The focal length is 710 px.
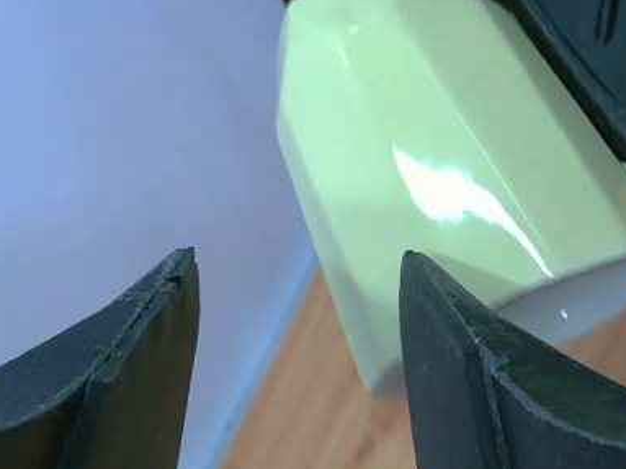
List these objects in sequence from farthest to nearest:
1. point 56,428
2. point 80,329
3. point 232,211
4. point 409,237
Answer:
point 232,211
point 409,237
point 80,329
point 56,428

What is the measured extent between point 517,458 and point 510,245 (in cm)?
8.6

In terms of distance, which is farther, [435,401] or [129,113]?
[129,113]

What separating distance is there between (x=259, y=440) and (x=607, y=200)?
449 mm

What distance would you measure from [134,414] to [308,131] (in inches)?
4.35

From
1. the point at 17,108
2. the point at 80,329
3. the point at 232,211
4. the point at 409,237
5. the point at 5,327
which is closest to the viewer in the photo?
the point at 80,329

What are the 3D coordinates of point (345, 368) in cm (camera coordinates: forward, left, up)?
(52.2, -2.3, -9.6)

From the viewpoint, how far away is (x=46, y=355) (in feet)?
0.299

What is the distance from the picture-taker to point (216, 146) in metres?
0.552

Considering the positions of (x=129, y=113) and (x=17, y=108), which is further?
(x=129, y=113)

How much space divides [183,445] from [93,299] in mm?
154

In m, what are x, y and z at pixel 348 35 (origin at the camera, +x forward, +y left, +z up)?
(0.185, -0.009, 0.053)

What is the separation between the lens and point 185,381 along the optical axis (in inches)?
5.03

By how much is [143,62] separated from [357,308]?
0.389 metres

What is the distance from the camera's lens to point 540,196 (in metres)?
0.157

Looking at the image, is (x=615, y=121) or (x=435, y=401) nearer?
(x=435, y=401)

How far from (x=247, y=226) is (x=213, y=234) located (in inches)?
1.21

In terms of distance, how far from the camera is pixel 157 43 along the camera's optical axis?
51.0 centimetres

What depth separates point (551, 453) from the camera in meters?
0.063

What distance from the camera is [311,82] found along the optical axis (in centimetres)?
18.9

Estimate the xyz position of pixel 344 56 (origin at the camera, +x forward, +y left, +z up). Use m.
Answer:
(0.184, -0.008, 0.047)

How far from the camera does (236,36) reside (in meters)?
0.538

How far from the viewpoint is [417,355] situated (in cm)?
12.7
